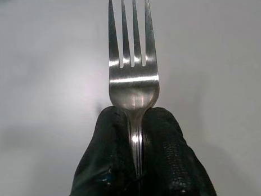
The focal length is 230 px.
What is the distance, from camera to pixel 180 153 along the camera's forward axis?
67 mm

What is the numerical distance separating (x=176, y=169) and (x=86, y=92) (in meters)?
0.101

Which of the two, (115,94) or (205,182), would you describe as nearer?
(205,182)

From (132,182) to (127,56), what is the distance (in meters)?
0.064

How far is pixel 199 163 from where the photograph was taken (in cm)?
6.9

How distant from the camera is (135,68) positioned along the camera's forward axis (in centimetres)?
11.1

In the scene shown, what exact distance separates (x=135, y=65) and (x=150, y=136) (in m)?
0.046

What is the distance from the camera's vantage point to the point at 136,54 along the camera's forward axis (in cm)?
11.3

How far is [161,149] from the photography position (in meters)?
0.069

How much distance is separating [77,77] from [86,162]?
9.8 cm

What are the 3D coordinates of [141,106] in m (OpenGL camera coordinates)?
(0.005, -0.004, -0.103)

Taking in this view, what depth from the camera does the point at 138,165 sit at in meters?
0.084

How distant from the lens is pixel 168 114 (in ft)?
0.285

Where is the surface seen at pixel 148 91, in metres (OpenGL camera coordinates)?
(0.008, 0.003, -0.105)

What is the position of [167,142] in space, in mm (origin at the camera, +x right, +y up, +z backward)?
(11, -14, -71)

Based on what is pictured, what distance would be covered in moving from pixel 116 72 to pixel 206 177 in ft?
0.204

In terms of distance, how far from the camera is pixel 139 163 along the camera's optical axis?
0.084 m

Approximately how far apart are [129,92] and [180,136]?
0.124 feet

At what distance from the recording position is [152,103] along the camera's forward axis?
0.341 ft

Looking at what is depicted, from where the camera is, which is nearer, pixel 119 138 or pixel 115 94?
pixel 119 138
